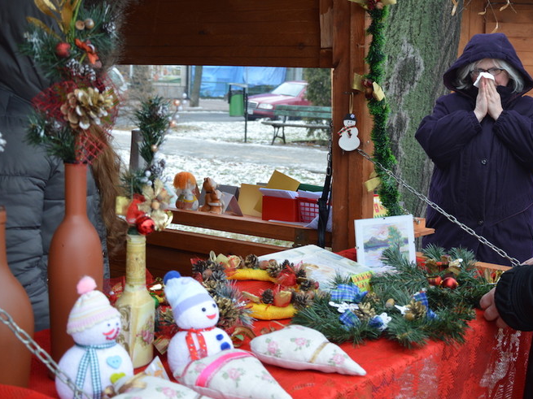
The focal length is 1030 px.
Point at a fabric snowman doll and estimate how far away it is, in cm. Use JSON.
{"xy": [92, 346], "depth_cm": 153.0}
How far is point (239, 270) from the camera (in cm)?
227.8
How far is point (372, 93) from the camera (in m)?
2.51
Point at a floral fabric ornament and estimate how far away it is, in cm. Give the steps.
Pixel: (303, 351)
Endpoints: (250, 341), (365, 370)
Size in the image = √((365 − 250)² + (370 − 341)²) = 119 px
Actual size ≈ 19.9 cm
Distance from the camera = focal length × actual size ÷ size in the image = 1030 × 19.9 ÷ 119 = 172.2 cm
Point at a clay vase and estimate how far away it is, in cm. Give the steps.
Pixel: (71, 258)
Endpoints: (58, 361), (82, 162)
Size in the image = √((82 − 58)² + (361 − 162)²) = 200 px
Actual size ≈ 31.9 cm
Distance from the camera = focal length × actual size ÷ size in the image = 1030 × 31.9 ÷ 200 = 164.3 cm
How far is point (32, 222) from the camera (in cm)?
185.9
